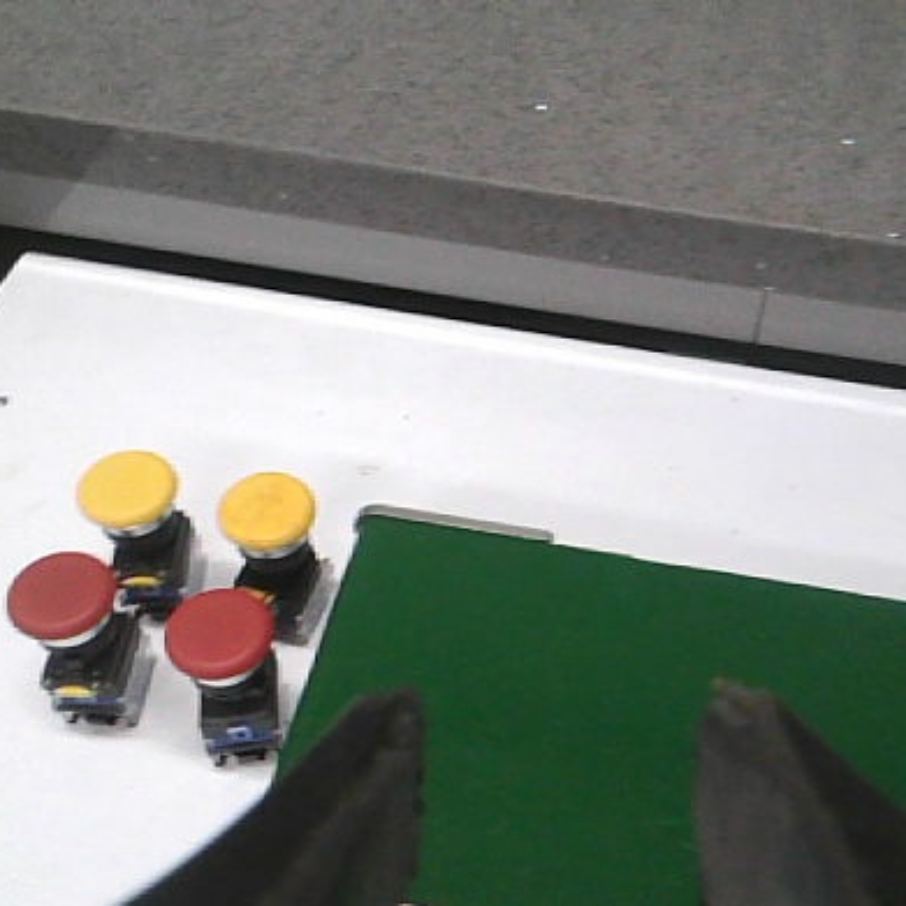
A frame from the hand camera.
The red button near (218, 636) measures 4 cm across.
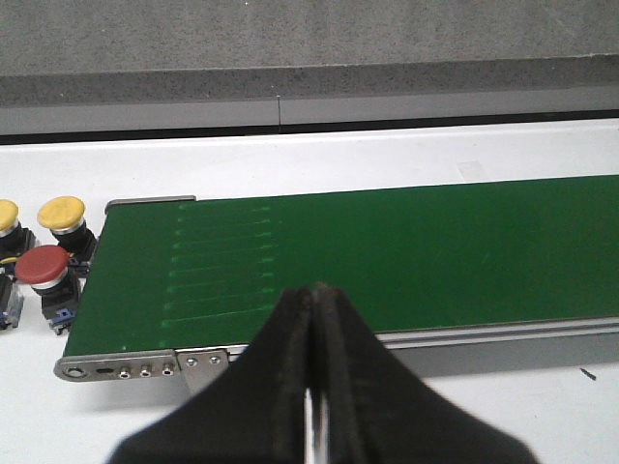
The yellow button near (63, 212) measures 4 cm across.
